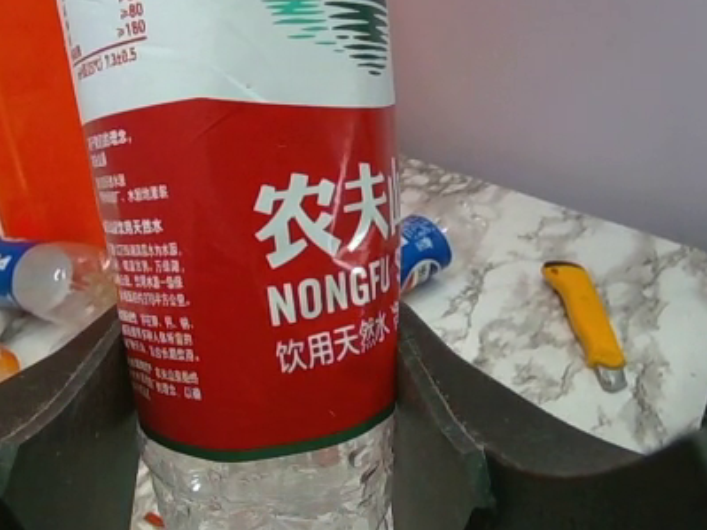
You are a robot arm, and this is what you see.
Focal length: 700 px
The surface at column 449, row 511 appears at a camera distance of 75 mm.
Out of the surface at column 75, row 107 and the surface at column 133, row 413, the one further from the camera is the surface at column 75, row 107.
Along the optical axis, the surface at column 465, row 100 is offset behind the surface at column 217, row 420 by 720 mm.
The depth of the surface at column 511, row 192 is 806 mm.
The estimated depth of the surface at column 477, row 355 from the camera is 579 mm.
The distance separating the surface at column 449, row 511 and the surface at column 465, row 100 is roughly 794 mm.
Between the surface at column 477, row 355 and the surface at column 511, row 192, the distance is 287 mm.
